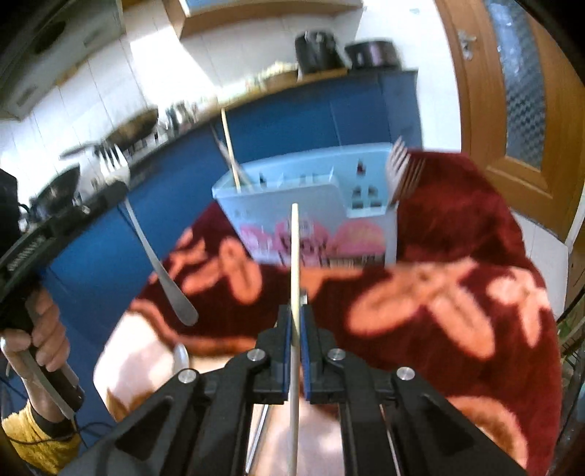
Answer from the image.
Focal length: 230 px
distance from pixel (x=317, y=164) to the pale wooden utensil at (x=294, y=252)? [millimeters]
about 133 mm
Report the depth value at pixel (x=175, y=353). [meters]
about 0.217 m
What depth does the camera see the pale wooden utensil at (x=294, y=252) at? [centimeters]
about 13.9 cm
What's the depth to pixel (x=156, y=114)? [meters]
about 0.618 m
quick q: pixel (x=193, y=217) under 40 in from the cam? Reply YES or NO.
YES
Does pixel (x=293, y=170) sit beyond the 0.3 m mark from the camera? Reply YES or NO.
NO
